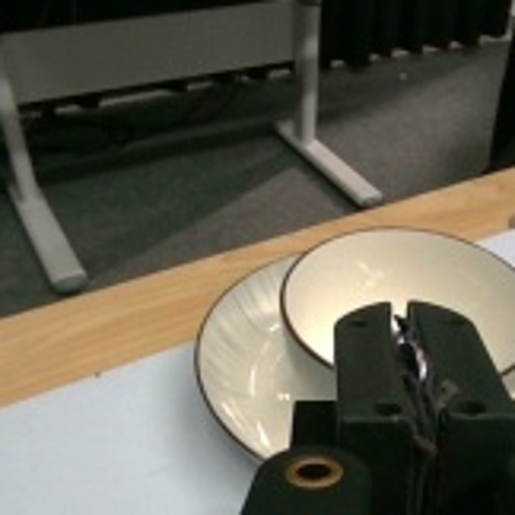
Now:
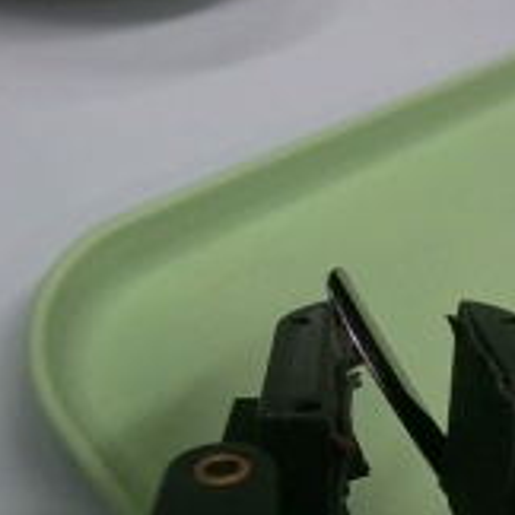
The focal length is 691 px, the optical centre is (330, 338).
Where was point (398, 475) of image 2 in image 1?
out of view
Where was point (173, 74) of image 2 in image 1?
out of view
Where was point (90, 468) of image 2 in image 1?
out of view
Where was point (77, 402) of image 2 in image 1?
out of view
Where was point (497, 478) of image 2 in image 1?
on the gripper
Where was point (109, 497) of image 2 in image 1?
out of view
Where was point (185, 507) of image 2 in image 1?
on the gripper
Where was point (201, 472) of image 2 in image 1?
on the gripper
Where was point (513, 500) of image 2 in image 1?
on the gripper
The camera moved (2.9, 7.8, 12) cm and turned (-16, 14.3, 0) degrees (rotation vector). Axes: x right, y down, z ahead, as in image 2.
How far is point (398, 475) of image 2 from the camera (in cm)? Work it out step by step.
Match in image 1: out of view, so can't triangulate
Depth by eye ≈ 13.2 cm
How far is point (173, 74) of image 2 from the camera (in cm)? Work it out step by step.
Match in image 1: out of view, so can't triangulate
Depth by eye ≈ 19.0 cm
